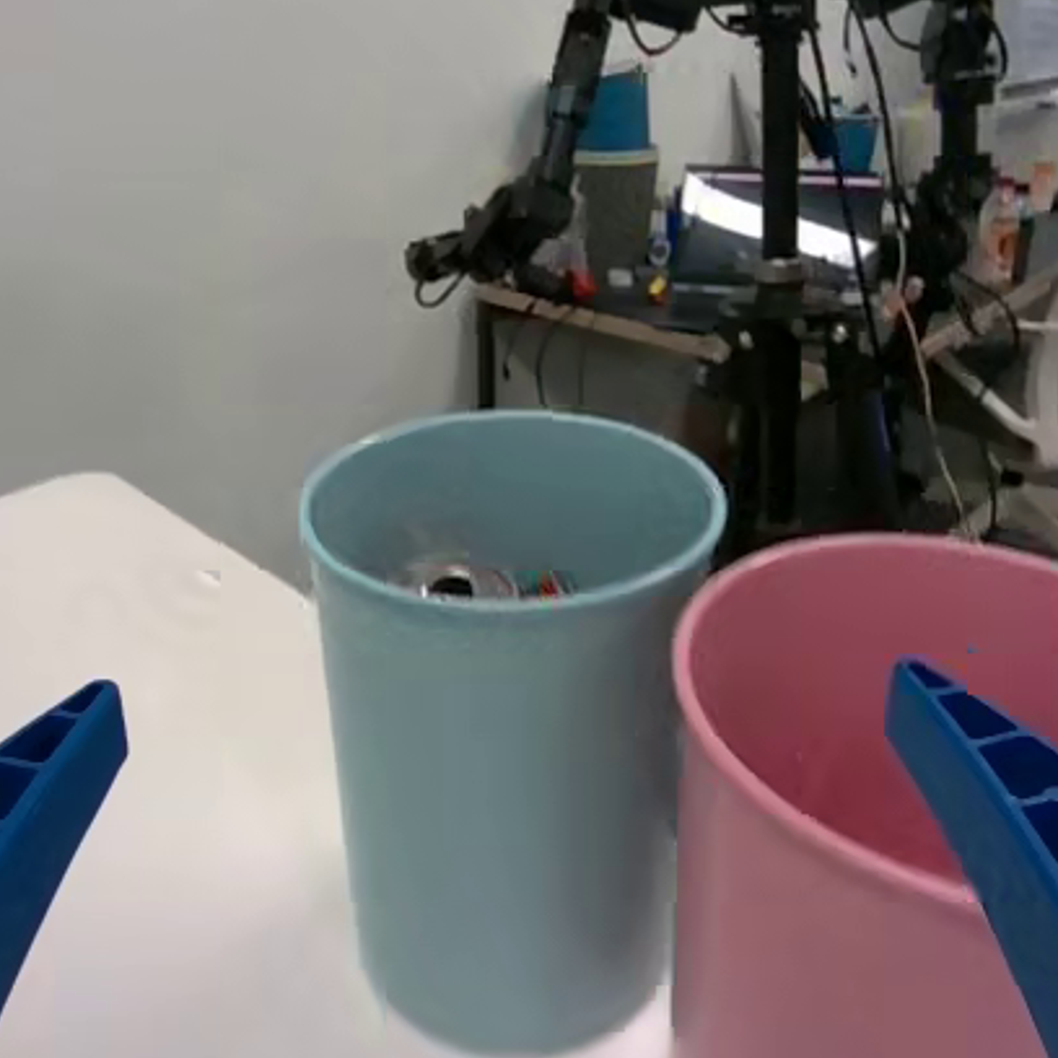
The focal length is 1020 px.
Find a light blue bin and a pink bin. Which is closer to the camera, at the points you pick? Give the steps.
Light blue bin: at (512, 794), depth ≈ 35.5 cm
Pink bin: at (846, 947), depth ≈ 23.8 cm
Depths: 23.8 < 35.5
Answer: pink bin
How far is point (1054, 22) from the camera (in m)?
3.157
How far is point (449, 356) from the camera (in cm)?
200.9
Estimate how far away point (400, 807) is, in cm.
37.2
